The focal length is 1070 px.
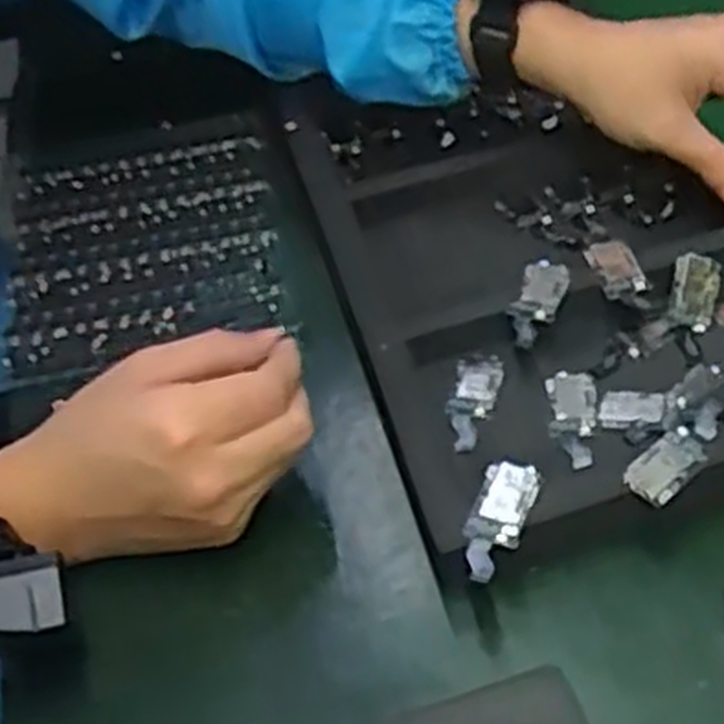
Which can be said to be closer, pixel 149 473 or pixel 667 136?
pixel 149 473

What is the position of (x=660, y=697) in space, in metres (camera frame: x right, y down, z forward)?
(0.112, 0.126, 0.387)

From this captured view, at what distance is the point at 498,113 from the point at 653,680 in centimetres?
39.3

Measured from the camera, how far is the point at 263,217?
63.6 centimetres

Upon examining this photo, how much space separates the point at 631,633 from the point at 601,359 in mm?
153

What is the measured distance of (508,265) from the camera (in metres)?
0.547

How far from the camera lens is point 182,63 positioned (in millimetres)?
670

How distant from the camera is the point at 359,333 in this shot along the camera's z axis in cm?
52.9

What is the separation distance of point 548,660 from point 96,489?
0.188 metres

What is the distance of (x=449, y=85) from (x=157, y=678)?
352 mm

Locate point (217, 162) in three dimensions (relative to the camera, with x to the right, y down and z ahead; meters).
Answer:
(-0.088, -0.124, 0.687)

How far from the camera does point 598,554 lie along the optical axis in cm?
41.9

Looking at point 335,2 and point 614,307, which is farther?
point 335,2

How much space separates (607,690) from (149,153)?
45.9 centimetres

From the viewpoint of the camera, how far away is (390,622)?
1.403 feet

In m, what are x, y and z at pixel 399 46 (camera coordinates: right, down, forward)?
(0.022, -0.171, 0.591)

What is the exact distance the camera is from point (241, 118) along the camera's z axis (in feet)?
2.299

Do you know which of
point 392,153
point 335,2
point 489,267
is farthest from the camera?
point 392,153

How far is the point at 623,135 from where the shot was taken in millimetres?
545

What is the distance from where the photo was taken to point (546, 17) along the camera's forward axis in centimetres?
54.9

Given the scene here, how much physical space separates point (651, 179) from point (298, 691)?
1.142 ft

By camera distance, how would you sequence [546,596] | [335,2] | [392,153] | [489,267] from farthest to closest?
[392,153] > [335,2] > [489,267] > [546,596]

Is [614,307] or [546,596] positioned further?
[614,307]
